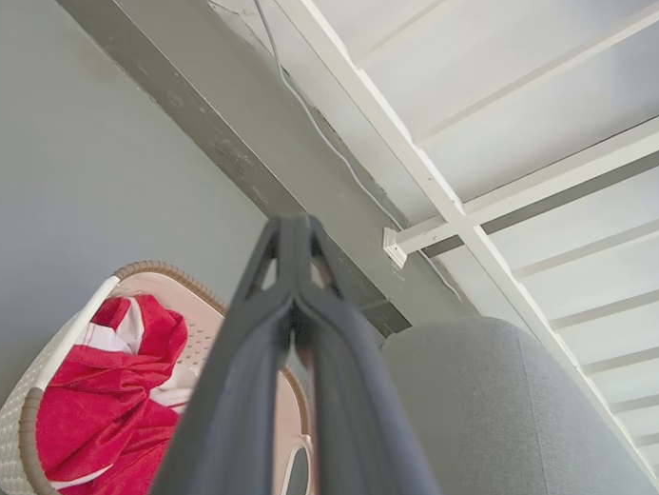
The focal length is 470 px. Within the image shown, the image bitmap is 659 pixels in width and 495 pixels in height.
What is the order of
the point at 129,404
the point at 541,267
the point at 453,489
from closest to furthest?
1. the point at 129,404
2. the point at 453,489
3. the point at 541,267

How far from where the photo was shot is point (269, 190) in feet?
2.71

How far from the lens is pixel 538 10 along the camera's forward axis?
924 millimetres

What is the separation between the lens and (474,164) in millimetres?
1172

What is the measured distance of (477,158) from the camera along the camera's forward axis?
1160 millimetres

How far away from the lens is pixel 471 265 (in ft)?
4.37

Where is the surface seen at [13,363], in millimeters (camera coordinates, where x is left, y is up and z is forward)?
(309, -115, 432)

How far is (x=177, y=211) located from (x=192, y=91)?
0.20 m

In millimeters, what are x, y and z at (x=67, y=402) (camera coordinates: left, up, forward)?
(234, -139, 401)

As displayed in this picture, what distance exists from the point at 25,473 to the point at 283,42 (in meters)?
0.94

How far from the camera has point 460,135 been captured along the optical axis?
112.5 centimetres

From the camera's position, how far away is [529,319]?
114.0 centimetres

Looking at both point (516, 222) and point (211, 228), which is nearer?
point (211, 228)

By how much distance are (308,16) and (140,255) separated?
472mm

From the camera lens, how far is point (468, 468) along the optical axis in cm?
58.2

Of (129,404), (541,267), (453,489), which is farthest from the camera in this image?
(541,267)

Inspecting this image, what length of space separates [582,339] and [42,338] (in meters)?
1.26

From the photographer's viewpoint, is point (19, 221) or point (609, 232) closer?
point (19, 221)

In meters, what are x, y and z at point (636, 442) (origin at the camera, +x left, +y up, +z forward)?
(-0.870, -0.551, 1.446)

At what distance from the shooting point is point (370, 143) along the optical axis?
1.14 m

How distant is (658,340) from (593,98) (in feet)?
2.10

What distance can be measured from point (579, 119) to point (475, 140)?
0.713 ft
